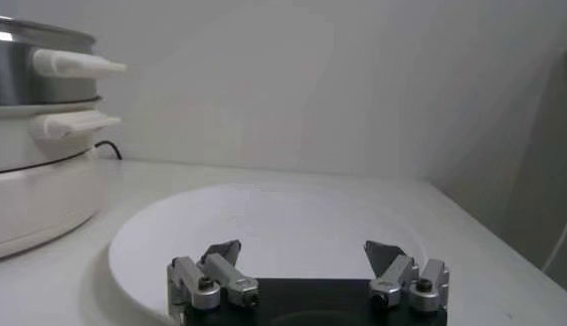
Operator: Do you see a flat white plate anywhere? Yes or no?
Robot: Yes
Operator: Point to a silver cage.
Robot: Not in this picture
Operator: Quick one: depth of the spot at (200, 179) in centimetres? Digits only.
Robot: 60.5
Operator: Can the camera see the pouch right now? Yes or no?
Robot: No
